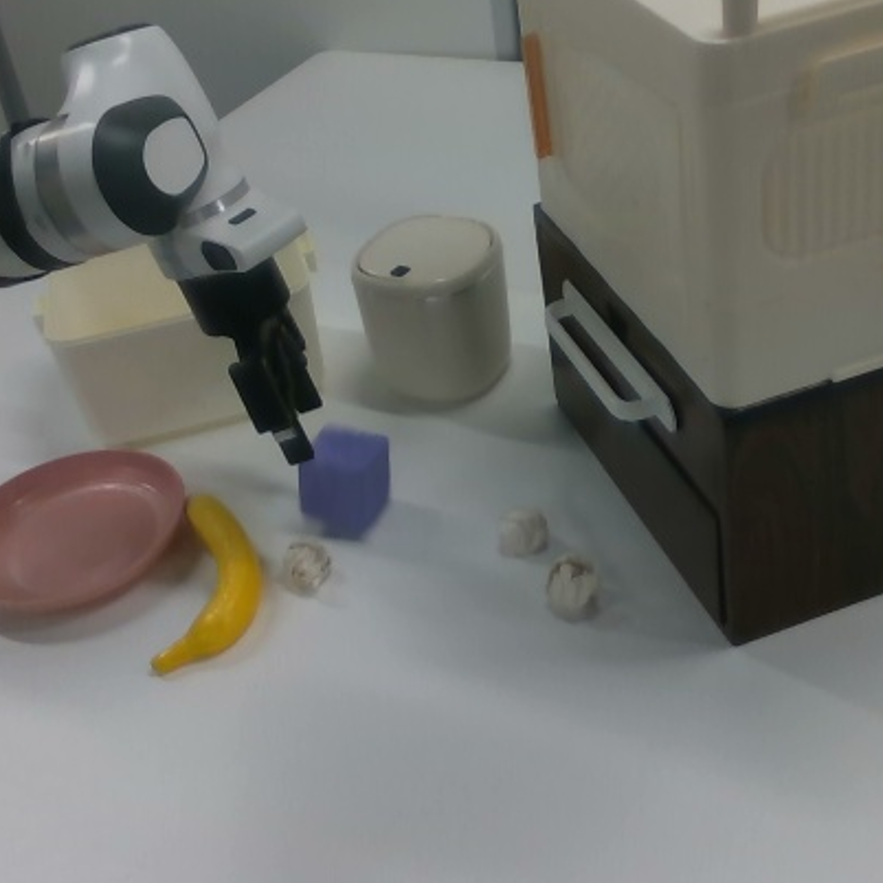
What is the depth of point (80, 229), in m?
0.87
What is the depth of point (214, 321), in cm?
100.8
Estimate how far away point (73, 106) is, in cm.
88.7
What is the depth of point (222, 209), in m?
0.97
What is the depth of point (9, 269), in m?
0.91
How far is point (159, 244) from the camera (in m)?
0.98
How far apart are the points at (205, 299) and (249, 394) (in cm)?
7.8
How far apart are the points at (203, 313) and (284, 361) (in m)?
0.07
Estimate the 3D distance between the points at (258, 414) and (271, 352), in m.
0.05
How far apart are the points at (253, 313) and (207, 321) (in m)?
0.04
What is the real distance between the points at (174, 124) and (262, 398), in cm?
21.6
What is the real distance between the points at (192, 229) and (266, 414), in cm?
15.7
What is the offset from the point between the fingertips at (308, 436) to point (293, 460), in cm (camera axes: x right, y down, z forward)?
-0.5, 1.6, -5.2
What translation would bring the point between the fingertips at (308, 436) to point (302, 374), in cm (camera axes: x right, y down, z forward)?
-0.8, -5.0, 2.1
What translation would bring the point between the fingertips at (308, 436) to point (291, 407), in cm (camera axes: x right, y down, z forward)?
-0.5, -2.6, -6.6
